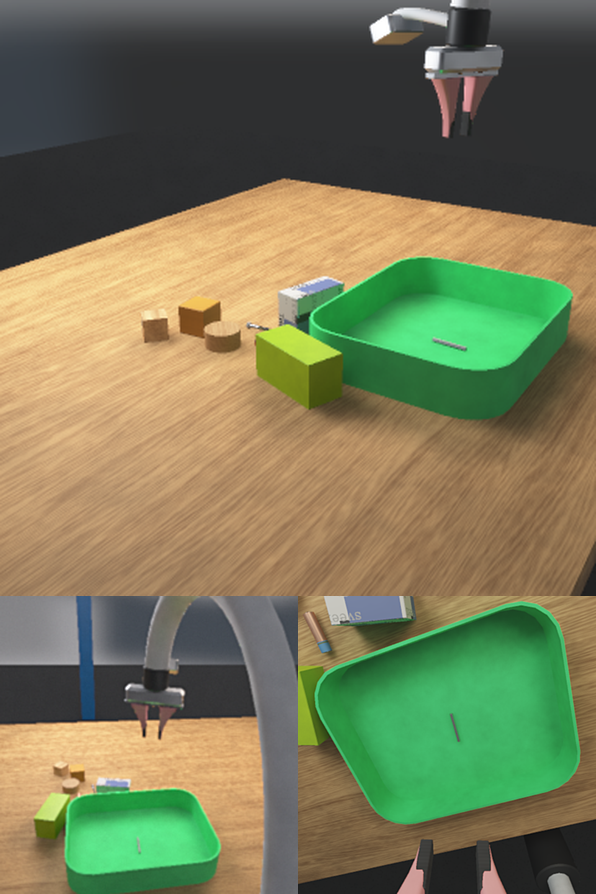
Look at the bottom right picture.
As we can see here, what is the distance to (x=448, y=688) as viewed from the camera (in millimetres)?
369

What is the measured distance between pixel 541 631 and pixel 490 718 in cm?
13.6

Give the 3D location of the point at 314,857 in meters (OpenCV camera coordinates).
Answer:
(-0.279, 0.238, 0.544)

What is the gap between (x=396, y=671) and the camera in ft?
1.198

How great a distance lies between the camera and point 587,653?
334 mm

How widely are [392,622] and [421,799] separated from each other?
289mm

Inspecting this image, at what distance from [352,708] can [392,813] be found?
18.1 centimetres

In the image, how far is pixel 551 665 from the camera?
1.116ft

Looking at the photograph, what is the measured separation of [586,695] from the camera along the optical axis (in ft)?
1.174

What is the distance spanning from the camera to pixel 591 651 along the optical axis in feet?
1.092

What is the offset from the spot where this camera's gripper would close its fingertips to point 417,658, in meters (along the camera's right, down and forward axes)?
(-0.047, -0.180, 0.214)

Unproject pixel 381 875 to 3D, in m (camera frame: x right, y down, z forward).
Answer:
(-0.407, 0.816, 1.586)

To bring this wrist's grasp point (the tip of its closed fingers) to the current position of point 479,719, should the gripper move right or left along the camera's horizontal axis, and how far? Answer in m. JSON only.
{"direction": "right", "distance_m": 0.046}

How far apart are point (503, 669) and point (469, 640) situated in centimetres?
6.1

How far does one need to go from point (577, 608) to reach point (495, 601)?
108mm

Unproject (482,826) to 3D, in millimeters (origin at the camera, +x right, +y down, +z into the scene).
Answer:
(68, 157, 475)

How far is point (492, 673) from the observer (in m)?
0.354

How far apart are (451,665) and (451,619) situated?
5.8 centimetres

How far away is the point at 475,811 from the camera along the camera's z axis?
1.516ft

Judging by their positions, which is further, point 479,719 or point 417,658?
point 479,719

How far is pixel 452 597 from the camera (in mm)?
322
